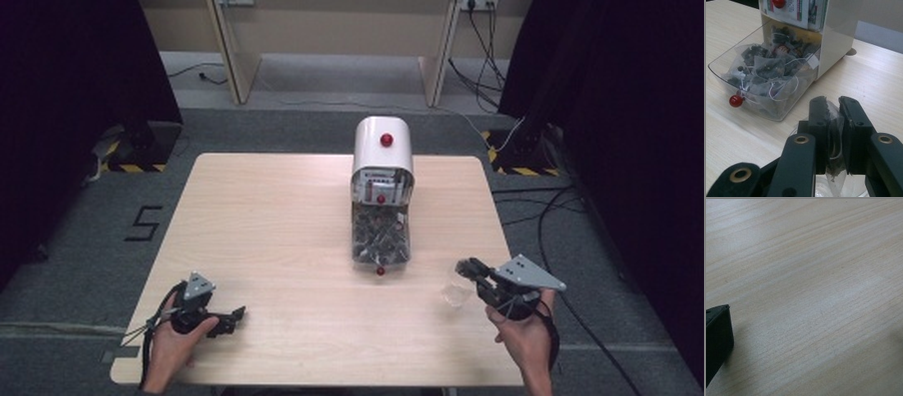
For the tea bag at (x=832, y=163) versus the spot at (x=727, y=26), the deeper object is the spot at (x=727, y=26).
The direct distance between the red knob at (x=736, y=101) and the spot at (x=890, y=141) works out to 22.1 cm.
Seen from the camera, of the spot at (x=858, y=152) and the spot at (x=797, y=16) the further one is the spot at (x=797, y=16).
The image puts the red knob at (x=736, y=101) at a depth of 25.0 cm.
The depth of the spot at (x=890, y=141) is 6.8 cm.
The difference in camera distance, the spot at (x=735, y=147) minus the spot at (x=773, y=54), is -5.8 cm.
